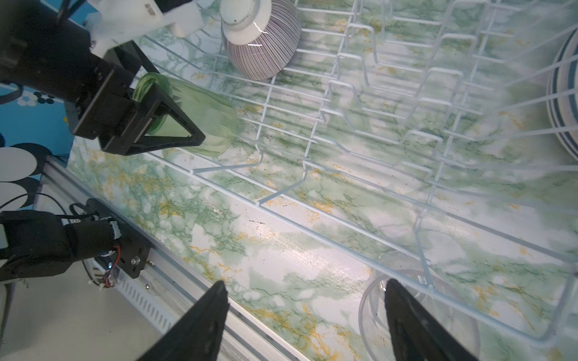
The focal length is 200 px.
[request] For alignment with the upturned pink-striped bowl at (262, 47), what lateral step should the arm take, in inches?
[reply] I'd say 1.9 inches to the left.
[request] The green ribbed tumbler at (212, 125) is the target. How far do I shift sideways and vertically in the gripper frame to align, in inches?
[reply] It's 4.6 inches to the left and 1.0 inches up in the gripper's frame.
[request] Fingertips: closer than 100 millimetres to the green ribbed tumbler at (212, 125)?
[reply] Nope
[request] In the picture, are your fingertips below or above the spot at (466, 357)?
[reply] In the picture, the fingertips are above the spot at (466, 357).
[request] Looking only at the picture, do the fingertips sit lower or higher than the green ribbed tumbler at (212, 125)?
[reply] In the picture, the fingertips appear lower than the green ribbed tumbler at (212, 125).
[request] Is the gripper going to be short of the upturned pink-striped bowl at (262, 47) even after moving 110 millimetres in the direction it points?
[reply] Yep
